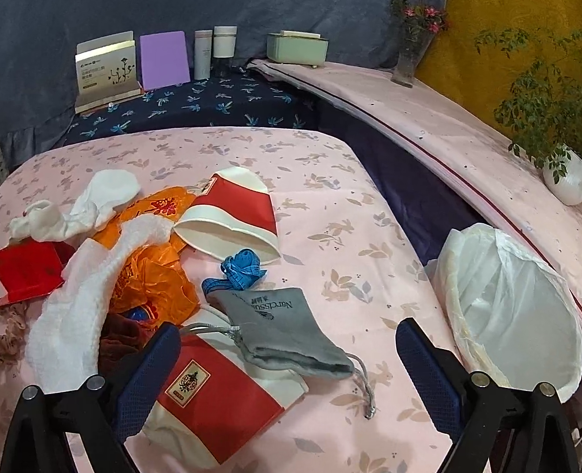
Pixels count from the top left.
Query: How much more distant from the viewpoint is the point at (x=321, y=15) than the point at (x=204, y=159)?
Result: 0.454 m.
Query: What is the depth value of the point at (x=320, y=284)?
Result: 0.229 m.
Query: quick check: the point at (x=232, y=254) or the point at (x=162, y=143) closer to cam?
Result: The point at (x=232, y=254).
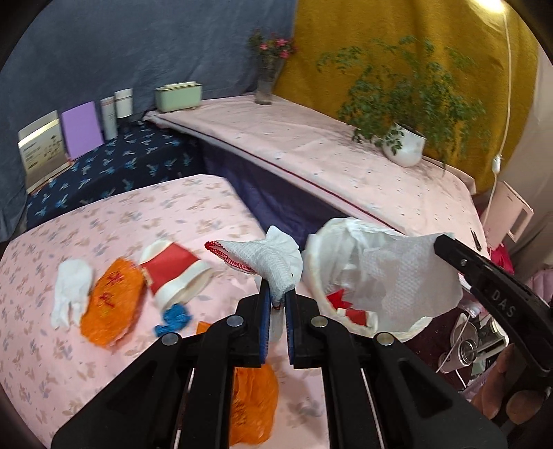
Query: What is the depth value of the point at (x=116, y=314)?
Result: 0.191 m.
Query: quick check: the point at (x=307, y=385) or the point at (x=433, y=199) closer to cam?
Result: The point at (x=307, y=385).
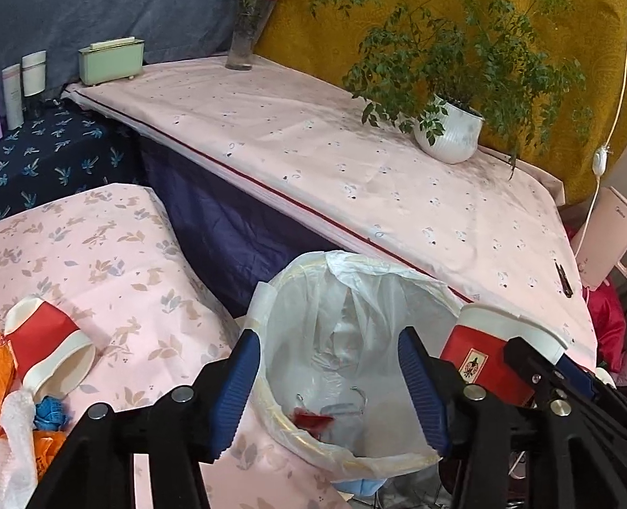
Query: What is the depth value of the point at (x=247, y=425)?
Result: 0.210 m.
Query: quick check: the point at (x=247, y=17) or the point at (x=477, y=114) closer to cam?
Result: The point at (x=477, y=114).
